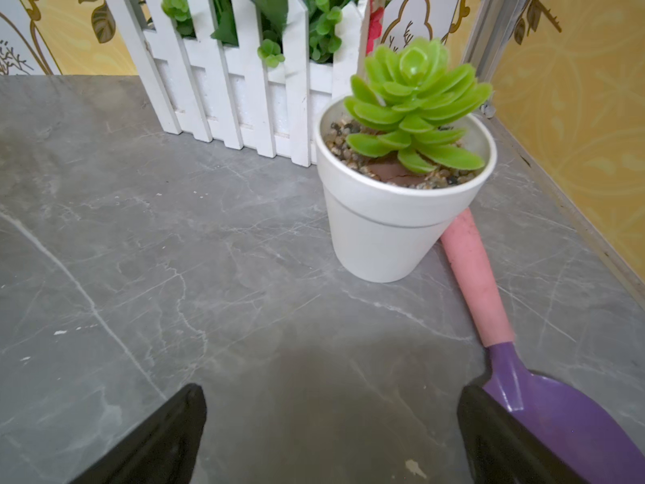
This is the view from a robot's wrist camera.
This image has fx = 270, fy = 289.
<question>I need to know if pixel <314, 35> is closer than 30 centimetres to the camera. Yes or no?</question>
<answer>yes</answer>
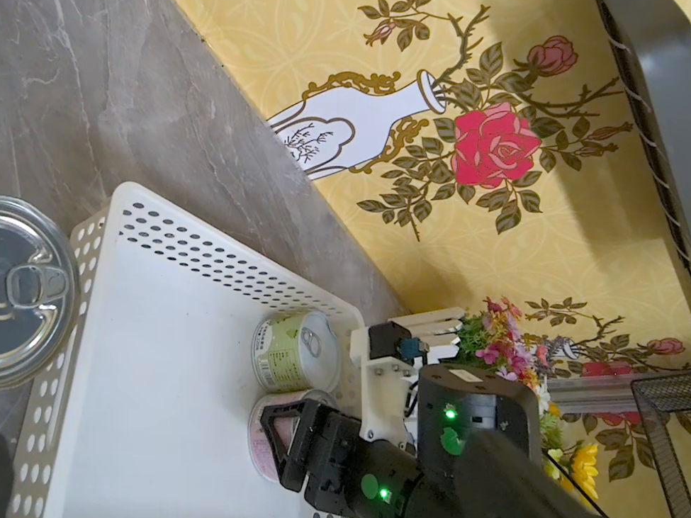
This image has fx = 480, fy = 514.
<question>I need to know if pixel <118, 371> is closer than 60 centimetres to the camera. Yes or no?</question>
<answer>yes</answer>
